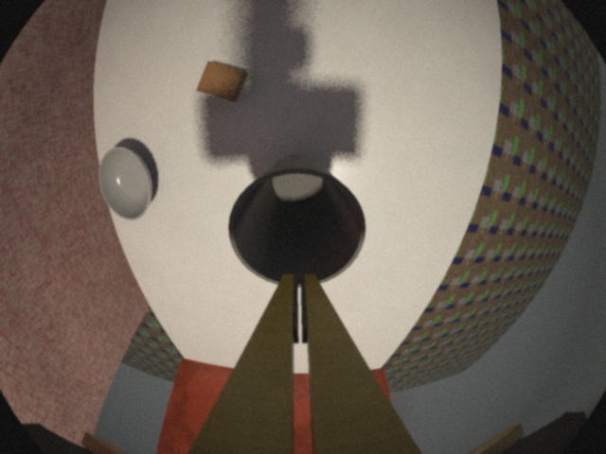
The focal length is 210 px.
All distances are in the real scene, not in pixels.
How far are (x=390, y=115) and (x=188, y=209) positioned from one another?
259 mm

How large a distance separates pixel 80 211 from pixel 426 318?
8.516ft

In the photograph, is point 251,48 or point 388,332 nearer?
point 251,48

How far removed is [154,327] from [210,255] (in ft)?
8.532

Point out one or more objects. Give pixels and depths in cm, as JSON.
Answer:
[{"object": "cup", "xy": [296, 222], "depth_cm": 21.0}, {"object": "bowl", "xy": [125, 183], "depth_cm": 21.4}, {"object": "block", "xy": [222, 80], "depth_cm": 15.7}]

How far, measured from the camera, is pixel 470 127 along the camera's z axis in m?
0.190

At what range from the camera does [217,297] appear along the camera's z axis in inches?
12.56

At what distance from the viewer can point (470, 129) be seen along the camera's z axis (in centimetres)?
19.2

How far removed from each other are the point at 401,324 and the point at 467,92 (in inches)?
16.51

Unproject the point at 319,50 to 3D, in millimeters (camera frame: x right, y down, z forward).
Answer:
(16, -173, 159)

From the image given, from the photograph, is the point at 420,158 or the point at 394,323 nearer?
the point at 420,158

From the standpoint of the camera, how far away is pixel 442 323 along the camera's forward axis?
195.0cm

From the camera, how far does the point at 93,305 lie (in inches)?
12.99

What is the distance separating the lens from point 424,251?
0.921 feet

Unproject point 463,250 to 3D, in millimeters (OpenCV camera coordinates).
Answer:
(1332, 193, 1420)

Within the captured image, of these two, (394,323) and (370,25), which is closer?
(370,25)

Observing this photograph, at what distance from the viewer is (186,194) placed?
0.231 m

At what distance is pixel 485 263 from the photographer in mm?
1519
